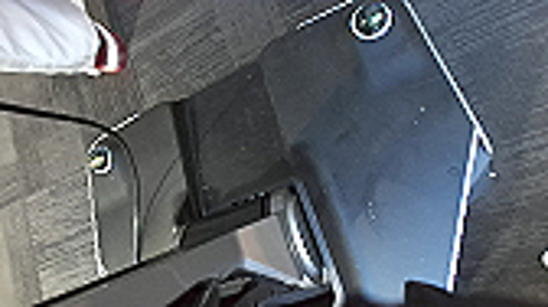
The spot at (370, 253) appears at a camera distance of 38.8cm.
